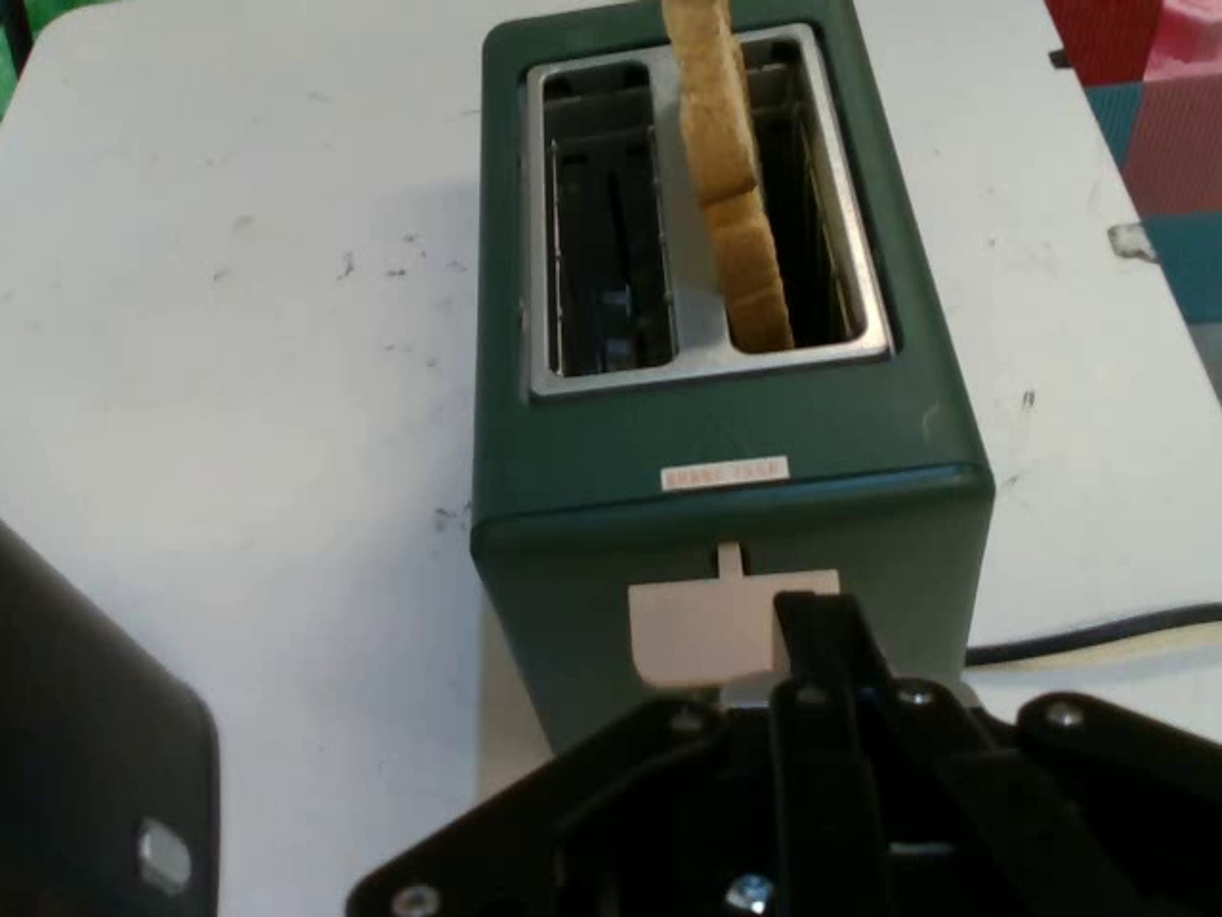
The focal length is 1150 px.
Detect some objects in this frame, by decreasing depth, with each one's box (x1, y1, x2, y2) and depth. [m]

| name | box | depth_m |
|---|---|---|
| green toaster | [472, 0, 993, 749] | 0.293 |
| bread slice | [663, 0, 794, 353] | 0.290 |

